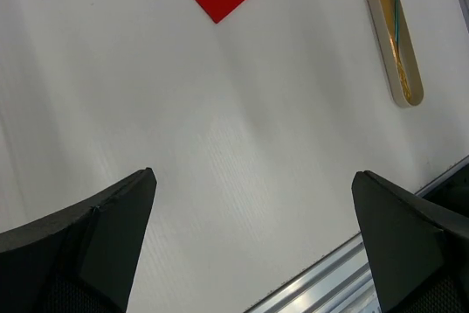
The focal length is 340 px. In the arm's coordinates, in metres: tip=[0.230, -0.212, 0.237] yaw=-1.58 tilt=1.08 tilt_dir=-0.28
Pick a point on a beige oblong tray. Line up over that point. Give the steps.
Beige oblong tray: at (392, 49)
Going straight down, the gripper lands at: (156, 182)
Offset right in the image ≈ 0.322 m
Offset up in the image ≈ 0.191 m
Image right, in the arm's axes = (cos(yaw), sin(yaw)) = (cos(-1.58), sin(-1.58)) = (-0.009, -1.000)
Image up, in the arm's axes = (-sin(yaw), cos(yaw)) = (1.000, -0.009)
Move = offset right × image right + offset up × image up = 0.322 × (-0.009, -1.000) + 0.191 × (1.000, -0.009) = (0.188, -0.324) m
Goal = tip + move = (0.230, -0.212) + (0.188, -0.324) = (0.418, -0.536) m
Length of the move = √(0.188² + (-0.324)²) = 0.375 m
Lined up before moving (within 0.02 m)? 0.375 ≥ 0.02, so no
